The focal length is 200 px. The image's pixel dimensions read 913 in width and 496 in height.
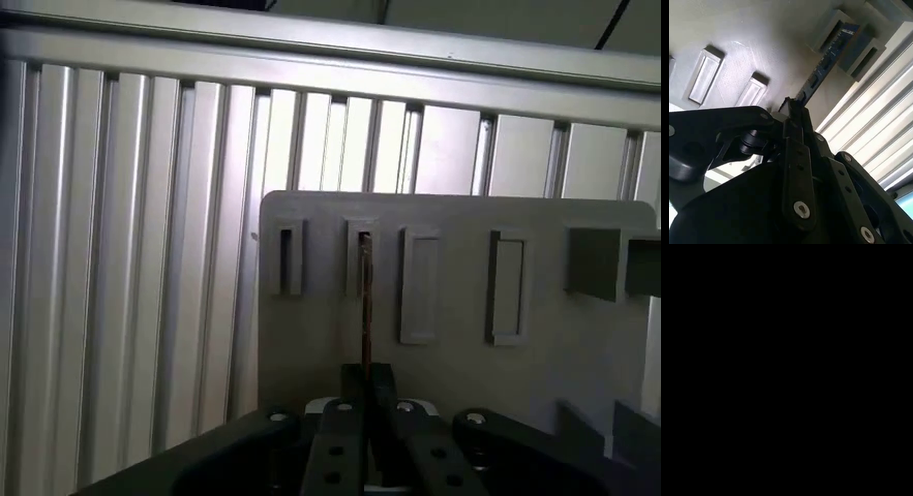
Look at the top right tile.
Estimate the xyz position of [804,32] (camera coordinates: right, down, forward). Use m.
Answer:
(0.011, -0.078, 0.176)

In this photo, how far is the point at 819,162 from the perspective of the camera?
10.1 cm

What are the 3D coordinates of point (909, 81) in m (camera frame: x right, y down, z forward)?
(0.123, -0.042, 0.209)

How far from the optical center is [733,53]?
18.2 cm

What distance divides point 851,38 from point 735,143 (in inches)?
3.83

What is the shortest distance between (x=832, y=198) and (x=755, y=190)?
0.100ft

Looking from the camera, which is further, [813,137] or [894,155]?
[894,155]

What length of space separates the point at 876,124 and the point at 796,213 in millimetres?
199

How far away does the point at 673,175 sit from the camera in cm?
6.5

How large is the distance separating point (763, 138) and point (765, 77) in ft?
0.33

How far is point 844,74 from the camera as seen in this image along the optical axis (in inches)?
7.72

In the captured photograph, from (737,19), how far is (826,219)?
0.17 metres

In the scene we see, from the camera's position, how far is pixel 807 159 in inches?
3.56

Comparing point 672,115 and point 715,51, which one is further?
point 715,51

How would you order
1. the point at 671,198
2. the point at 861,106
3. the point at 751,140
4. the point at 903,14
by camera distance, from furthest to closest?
1. the point at 861,106
2. the point at 903,14
3. the point at 751,140
4. the point at 671,198

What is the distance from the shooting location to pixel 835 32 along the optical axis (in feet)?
0.53

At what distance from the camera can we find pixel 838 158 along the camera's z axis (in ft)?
0.37

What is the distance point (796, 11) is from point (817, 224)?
162mm

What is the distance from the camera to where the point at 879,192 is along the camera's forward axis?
96mm

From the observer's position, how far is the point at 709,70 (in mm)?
185

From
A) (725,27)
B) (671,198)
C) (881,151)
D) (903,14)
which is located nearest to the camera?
(671,198)

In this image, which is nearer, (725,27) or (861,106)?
(725,27)

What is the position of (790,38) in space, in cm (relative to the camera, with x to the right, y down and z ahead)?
(0.0, -7.4, 17.8)
